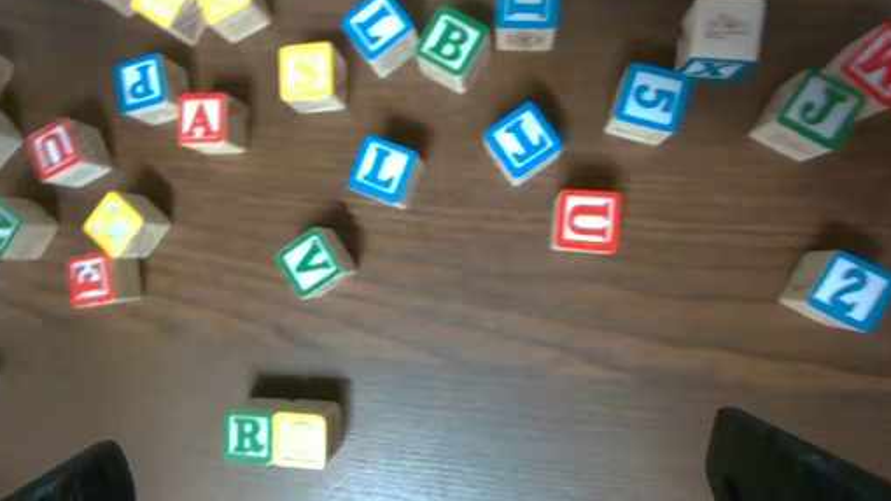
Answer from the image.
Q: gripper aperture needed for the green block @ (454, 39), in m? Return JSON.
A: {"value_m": 0.030}
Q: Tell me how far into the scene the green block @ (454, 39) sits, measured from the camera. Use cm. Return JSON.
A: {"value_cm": 29.7}
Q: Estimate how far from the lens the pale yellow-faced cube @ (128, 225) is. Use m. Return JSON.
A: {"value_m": 0.333}
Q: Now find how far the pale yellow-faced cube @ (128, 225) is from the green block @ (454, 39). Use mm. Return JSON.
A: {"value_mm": 214}
